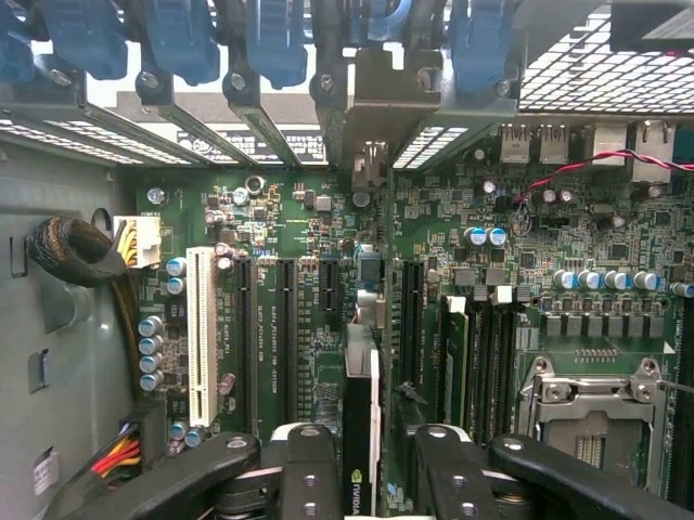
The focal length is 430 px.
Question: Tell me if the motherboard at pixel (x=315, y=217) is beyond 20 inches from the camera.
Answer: no

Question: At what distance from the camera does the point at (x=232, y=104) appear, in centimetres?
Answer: 10.0

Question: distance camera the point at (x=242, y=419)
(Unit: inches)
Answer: 8.5

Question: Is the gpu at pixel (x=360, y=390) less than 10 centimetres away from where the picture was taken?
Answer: no

